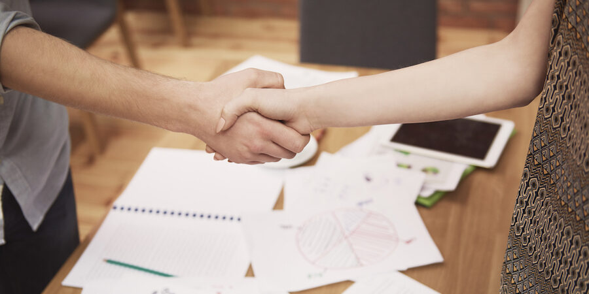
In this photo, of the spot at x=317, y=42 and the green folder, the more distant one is the spot at x=317, y=42.
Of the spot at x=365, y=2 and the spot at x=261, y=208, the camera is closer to the spot at x=261, y=208.
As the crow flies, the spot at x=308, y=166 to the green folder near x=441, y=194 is 0.26 m.
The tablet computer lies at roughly 1.60 m from the camera.
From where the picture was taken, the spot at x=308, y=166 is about 1.58 m away.
